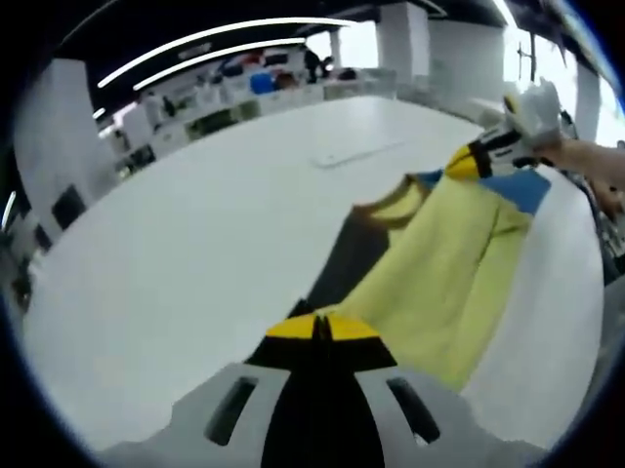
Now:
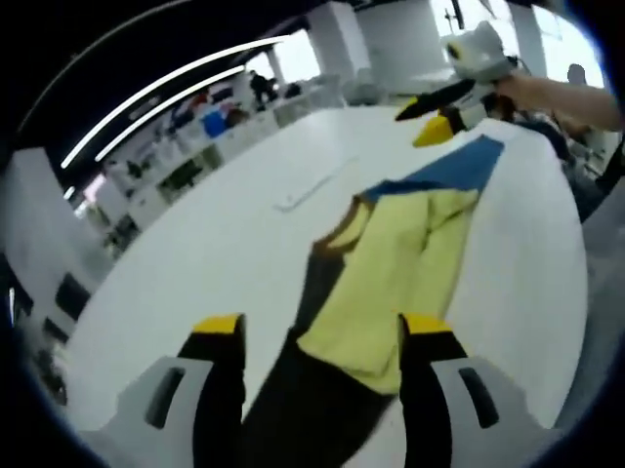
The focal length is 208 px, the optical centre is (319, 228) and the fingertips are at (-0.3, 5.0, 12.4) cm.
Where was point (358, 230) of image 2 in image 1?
[410, 210]
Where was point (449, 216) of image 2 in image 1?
[506, 230]
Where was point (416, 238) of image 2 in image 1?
[479, 238]
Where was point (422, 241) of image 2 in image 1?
[484, 243]
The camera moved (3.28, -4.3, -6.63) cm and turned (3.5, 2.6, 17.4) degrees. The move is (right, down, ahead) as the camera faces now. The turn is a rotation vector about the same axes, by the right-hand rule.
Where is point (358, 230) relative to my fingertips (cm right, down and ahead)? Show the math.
Same point in image 1: (410, 210)
Lens distortion: too large to triangulate
Depth by eye: about 31.6 cm
Right of the camera = (x - centre x) * depth / focal length = (358 - 319) * 31.6 / 208 = 5.9 cm
Down from the camera = (y - centre y) * depth / focal length = (230 - 228) * 31.6 / 208 = 0.3 cm
From the fingertips = (right, down, depth) - fingertips = (5.9, 0.3, 31.6) - (-0.3, 5.0, 12.4) = (6.2, -4.7, 19.2) cm
If I closed now, would that point be between the fingertips? no
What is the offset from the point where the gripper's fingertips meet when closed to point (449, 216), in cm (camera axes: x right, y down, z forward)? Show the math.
Same point in image 1: (506, 230)
Lens distortion: too large to triangulate
Depth by eye: about 27.0 cm
Right of the camera: about 19.7 cm
Down from the camera: about -1.8 cm
From the fingertips = (right, down, depth) - fingertips = (19.7, -1.8, 27.0) - (-0.3, 5.0, 12.4) = (20.0, -6.8, 14.6) cm
If I closed now, would that point be between the fingertips? no
